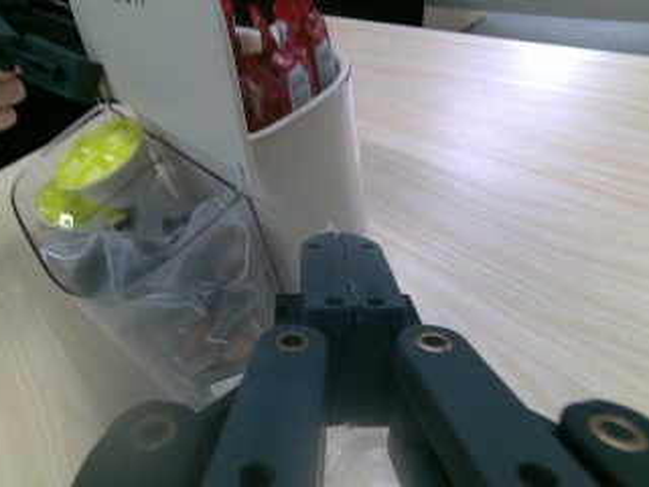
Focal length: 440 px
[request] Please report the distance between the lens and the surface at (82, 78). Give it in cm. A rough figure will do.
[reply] roughly 22 cm
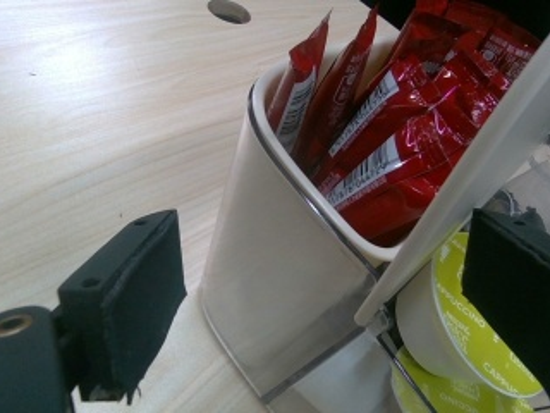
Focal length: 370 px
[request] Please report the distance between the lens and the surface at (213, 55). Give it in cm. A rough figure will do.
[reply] roughly 36 cm
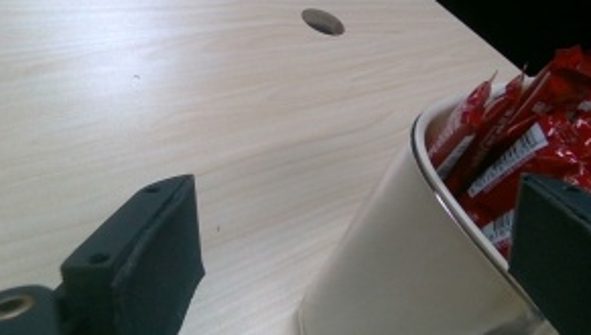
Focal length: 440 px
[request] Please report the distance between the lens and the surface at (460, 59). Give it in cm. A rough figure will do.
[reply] roughly 53 cm
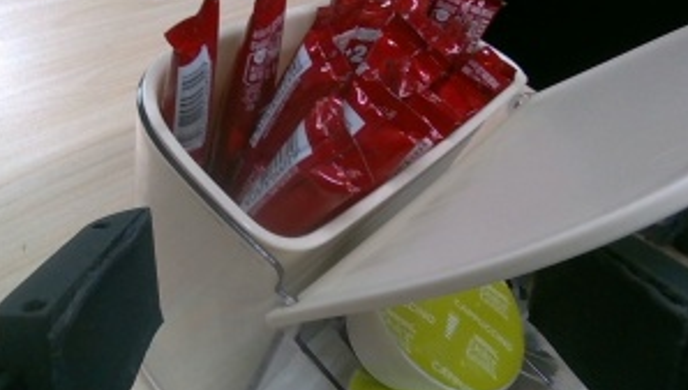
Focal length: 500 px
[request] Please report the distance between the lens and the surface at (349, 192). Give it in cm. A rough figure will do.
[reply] roughly 12 cm
